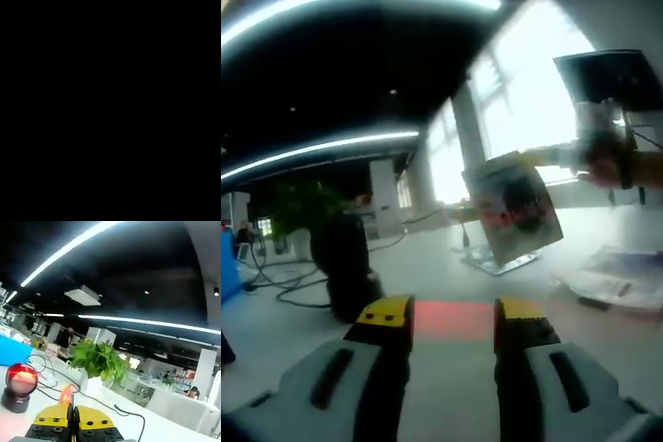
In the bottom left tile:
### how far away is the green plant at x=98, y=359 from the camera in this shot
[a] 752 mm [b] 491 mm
[a]

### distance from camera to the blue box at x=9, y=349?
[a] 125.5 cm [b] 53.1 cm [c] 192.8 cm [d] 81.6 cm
[b]

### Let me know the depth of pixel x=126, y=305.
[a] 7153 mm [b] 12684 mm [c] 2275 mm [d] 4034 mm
[d]

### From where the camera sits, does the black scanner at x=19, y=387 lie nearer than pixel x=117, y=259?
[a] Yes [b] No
[a]

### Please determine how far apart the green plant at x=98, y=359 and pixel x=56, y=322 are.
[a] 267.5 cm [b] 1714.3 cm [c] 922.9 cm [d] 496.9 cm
[d]

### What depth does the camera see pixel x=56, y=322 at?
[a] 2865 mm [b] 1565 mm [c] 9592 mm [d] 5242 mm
[d]

